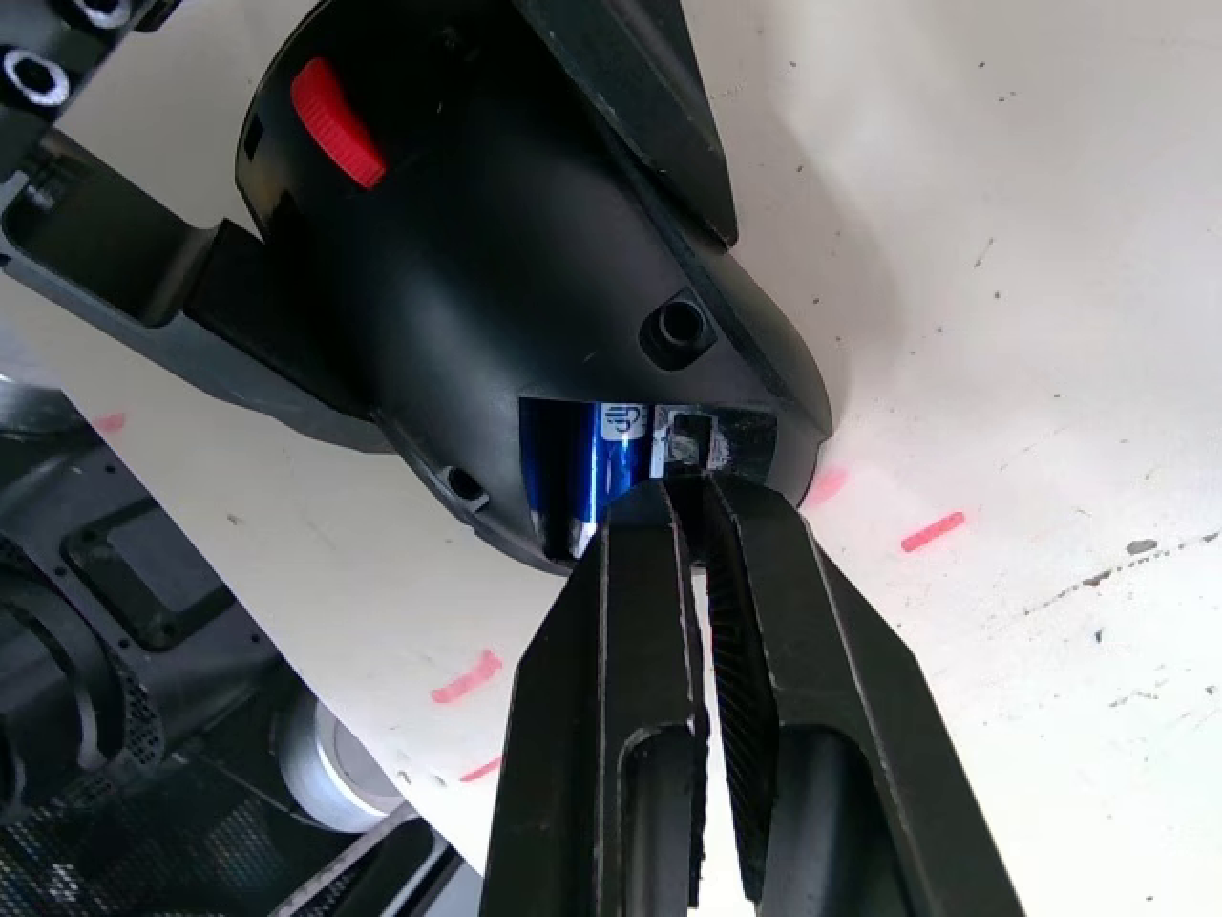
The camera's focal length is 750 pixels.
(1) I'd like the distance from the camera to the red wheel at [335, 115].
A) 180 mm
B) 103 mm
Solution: B
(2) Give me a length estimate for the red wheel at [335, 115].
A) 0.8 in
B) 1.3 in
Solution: A
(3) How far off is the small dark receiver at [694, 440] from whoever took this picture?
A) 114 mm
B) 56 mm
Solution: A
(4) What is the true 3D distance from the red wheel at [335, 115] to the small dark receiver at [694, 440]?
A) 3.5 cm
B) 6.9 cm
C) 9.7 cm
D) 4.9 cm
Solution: B
